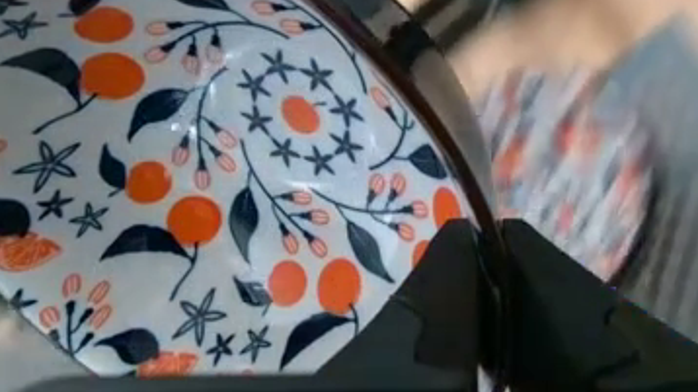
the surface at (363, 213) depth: 6.1 in
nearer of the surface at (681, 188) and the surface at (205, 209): the surface at (205, 209)
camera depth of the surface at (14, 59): 6.0 in
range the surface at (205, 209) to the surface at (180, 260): 0.6 in
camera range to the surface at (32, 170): 6.6 in
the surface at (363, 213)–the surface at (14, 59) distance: 3.4 in
